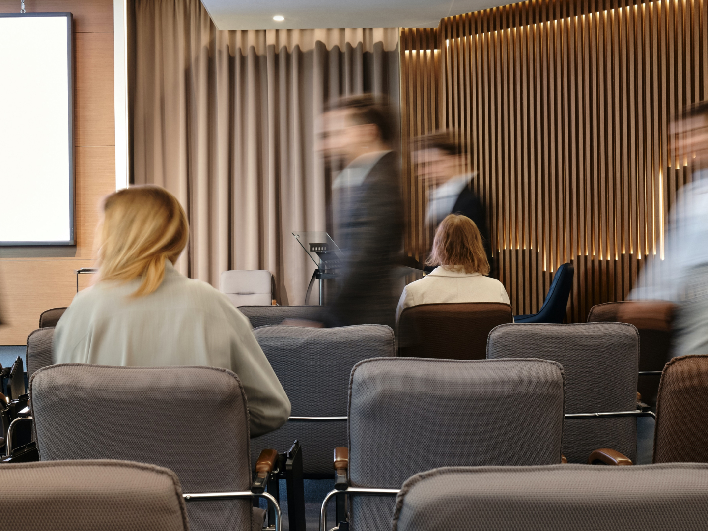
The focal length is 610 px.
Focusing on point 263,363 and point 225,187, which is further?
point 225,187

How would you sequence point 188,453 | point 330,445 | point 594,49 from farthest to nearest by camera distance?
point 594,49 → point 330,445 → point 188,453

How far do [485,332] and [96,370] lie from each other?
166cm

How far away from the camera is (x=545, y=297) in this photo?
6.55 m

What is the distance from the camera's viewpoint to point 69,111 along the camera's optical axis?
6456mm

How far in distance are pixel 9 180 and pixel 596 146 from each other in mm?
6171

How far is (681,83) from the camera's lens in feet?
19.2

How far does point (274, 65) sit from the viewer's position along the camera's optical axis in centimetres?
702

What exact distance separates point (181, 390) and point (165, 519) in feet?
1.81

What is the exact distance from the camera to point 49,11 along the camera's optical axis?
6574 mm

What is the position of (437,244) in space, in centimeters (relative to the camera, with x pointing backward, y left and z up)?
(-304, -41, 10)

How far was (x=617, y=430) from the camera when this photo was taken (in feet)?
6.97

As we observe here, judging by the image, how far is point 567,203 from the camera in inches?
251

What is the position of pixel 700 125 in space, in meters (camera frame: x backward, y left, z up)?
(-2.43, -1.33, 0.54)

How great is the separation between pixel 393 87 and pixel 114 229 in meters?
5.86

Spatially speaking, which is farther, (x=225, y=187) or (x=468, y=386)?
(x=225, y=187)

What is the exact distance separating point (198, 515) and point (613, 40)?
20.3 feet

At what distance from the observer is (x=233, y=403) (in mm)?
1260

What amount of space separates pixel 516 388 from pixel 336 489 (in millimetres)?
502

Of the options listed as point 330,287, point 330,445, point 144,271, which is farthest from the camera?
point 330,287

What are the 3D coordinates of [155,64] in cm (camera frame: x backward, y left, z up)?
(-687, 227, 229)

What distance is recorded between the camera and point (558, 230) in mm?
6430

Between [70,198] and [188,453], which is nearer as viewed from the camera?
[188,453]
